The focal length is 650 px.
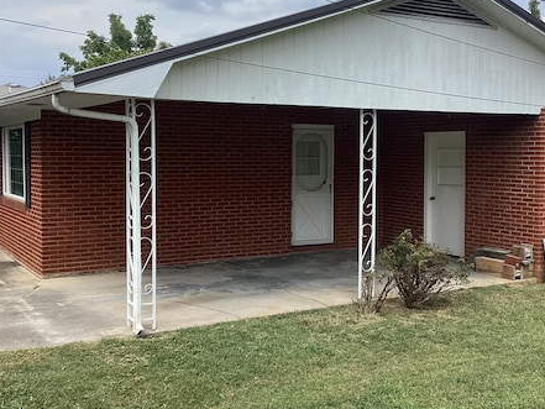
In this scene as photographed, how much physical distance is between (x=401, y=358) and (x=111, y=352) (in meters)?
2.43

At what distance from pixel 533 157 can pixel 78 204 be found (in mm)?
6336

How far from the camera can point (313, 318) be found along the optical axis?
6795mm

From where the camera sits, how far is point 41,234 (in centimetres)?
891

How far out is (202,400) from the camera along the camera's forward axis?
183 inches

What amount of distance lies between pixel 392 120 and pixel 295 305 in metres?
5.32

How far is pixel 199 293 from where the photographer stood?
7.96 m

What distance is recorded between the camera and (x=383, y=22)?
733cm

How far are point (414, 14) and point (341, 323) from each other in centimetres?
373

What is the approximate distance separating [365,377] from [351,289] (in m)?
3.18

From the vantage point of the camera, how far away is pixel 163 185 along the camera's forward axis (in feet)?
32.0

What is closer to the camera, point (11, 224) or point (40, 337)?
point (40, 337)

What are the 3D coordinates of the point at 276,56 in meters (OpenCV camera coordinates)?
(0.04, -1.52, 6.60)

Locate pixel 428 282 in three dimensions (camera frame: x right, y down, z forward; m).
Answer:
(1.70, 0.85, 7.08)

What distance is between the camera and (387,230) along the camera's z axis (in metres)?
11.9

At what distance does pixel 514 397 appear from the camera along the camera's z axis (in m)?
4.64

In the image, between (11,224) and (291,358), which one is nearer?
(291,358)

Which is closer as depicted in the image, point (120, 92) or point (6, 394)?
point (6, 394)

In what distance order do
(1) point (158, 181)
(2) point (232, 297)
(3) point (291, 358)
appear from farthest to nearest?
1. (1) point (158, 181)
2. (2) point (232, 297)
3. (3) point (291, 358)

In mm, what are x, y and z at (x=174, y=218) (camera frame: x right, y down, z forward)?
(-1456, 199, 9867)

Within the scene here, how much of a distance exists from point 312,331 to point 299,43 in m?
2.94

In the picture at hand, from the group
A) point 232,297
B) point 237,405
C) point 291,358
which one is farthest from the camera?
point 232,297

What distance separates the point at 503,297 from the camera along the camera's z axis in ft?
25.8
